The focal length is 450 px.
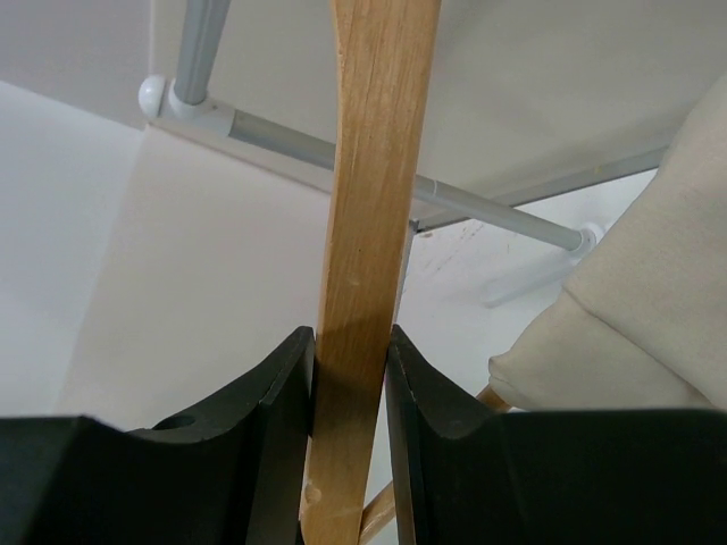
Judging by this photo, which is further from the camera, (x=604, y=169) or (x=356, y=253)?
(x=604, y=169)

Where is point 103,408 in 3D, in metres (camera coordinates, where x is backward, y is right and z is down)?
(-0.734, -0.433, 0.219)

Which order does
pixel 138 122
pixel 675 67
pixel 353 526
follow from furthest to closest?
pixel 138 122, pixel 675 67, pixel 353 526

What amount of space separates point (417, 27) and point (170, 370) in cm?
80.7

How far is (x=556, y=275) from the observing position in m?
0.57

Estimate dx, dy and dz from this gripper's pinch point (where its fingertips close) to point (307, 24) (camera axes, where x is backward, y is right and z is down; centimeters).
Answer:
(-29.3, -5.3, -26.9)

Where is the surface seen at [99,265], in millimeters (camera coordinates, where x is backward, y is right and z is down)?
(-745, -446, -18)

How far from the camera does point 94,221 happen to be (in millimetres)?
743

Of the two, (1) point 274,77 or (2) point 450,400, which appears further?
(1) point 274,77

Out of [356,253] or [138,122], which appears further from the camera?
[138,122]

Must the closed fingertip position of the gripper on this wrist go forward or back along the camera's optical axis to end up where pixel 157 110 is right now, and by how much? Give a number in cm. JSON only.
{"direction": "forward", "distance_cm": 15.6}

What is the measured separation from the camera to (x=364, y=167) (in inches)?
4.06

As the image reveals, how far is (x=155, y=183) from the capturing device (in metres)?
0.79

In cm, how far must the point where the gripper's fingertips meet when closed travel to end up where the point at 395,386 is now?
5.3

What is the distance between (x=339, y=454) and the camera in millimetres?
127

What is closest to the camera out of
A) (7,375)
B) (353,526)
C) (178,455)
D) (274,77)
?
(178,455)

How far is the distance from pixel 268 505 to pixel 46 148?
0.85m

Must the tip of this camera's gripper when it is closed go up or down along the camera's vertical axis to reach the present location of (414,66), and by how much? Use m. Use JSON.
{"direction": "up", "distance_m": 0.065}

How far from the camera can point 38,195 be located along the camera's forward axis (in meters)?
0.71

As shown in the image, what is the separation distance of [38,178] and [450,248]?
27.39 inches

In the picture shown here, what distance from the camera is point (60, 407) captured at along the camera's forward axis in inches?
27.88

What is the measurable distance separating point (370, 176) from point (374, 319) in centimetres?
3.6

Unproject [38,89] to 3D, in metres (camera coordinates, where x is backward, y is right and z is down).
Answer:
(-0.724, -0.534, -0.305)

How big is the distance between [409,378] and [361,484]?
0.179ft

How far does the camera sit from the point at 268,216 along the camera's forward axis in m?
0.88

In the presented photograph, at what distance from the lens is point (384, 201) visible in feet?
0.35

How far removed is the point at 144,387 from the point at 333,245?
78.1 centimetres
